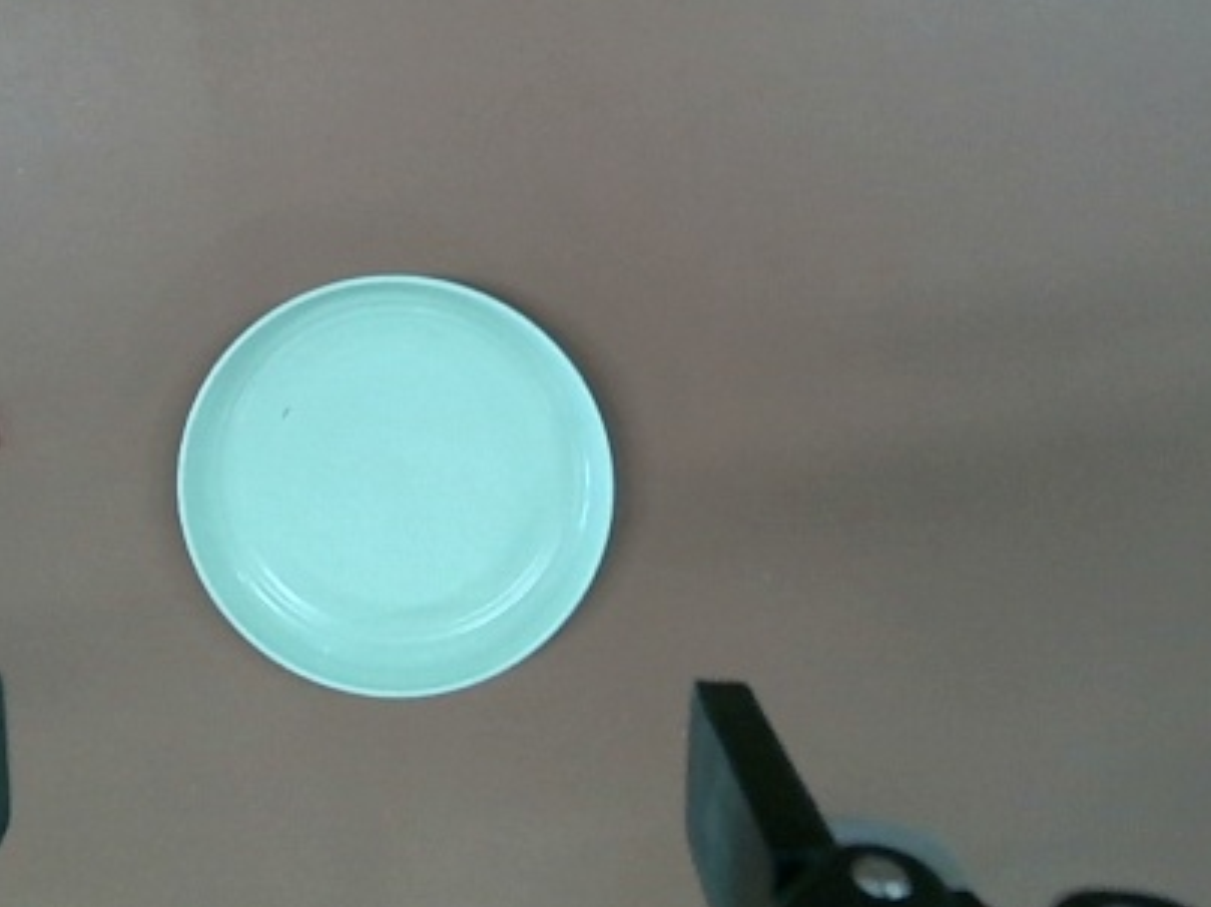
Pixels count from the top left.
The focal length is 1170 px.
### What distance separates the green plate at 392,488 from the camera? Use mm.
around 549 mm

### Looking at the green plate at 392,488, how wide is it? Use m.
around 0.199 m

